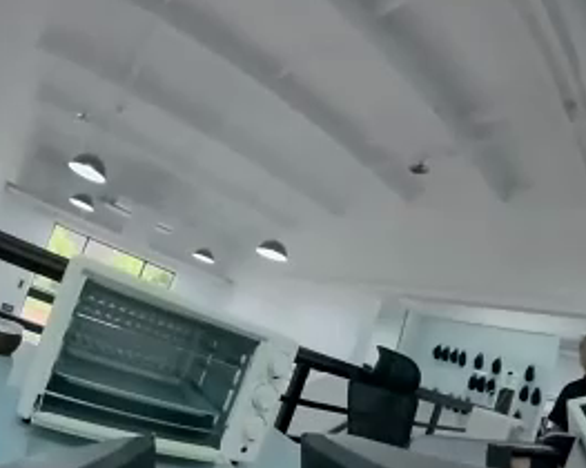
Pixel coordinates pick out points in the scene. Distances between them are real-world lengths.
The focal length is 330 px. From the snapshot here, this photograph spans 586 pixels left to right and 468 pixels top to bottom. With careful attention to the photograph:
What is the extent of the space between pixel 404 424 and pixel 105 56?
15.143 feet

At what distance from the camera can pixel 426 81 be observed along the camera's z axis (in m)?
3.138

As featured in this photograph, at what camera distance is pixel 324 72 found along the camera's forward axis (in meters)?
3.462

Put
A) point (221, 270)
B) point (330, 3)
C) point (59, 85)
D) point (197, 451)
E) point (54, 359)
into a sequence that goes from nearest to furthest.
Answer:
point (54, 359)
point (197, 451)
point (330, 3)
point (59, 85)
point (221, 270)

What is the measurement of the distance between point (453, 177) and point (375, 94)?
5.315ft

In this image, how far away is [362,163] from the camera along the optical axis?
14.730 feet

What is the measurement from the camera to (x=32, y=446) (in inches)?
12.06

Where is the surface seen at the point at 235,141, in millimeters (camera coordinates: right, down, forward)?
(-791, -1317, 4679)

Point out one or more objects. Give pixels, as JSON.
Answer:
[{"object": "glass", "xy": [125, 353]}]

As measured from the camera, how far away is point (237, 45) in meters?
3.365

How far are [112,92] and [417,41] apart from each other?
3622 millimetres

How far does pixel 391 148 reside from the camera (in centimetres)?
424.4

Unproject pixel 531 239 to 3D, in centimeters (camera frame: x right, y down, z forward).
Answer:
(293.3, 0.6, 385.1)

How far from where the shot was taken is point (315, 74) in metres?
3.519

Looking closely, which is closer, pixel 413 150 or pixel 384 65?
pixel 384 65

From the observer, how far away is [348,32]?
293.1 centimetres

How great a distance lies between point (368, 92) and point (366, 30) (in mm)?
878

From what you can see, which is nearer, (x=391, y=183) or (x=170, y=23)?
(x=170, y=23)
